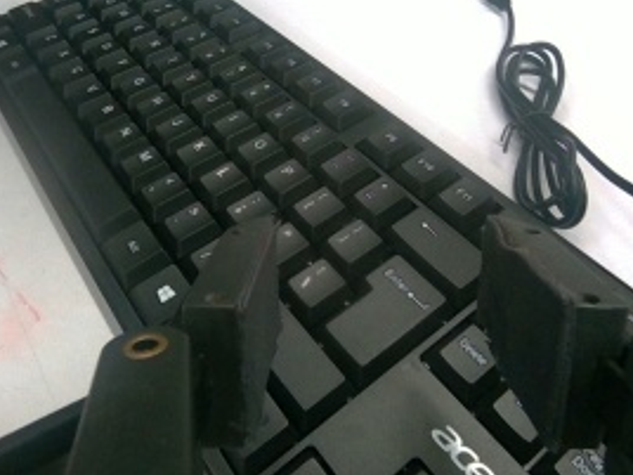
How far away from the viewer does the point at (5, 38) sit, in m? 0.261 meters.
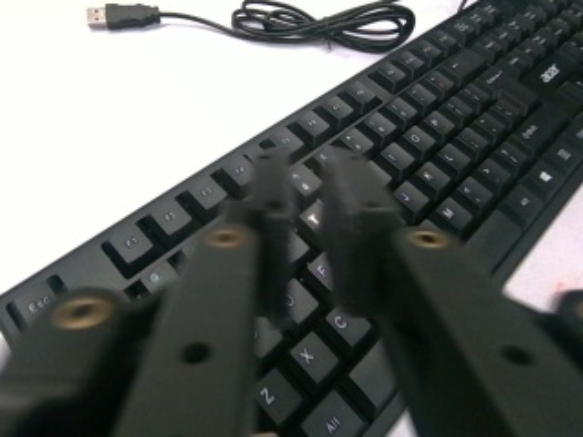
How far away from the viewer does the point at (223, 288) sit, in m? 0.068 meters.
